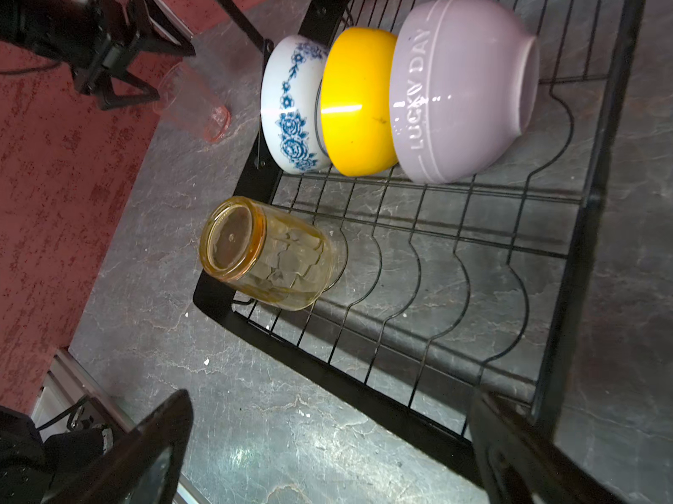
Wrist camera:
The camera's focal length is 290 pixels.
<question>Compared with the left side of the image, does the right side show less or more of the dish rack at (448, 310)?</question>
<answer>more</answer>
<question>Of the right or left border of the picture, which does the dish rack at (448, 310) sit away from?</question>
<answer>left</answer>
